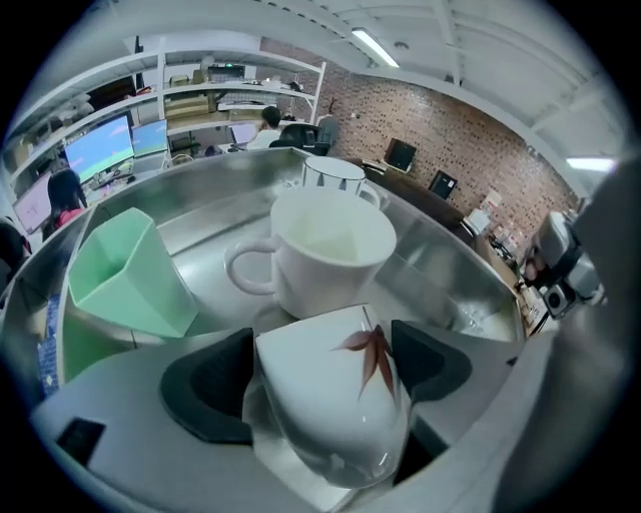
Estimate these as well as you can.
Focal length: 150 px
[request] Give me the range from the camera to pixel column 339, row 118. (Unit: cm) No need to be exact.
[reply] approximately 323 cm
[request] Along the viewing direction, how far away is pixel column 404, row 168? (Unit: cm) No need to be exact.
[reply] approximately 257 cm
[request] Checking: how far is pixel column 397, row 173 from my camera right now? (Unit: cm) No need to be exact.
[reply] approximately 43 cm
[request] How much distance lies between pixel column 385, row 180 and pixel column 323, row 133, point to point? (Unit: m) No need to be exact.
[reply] approximately 4.36 m
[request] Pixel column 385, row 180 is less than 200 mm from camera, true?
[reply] no
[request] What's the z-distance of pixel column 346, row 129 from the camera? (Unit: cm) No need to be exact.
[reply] approximately 330 cm
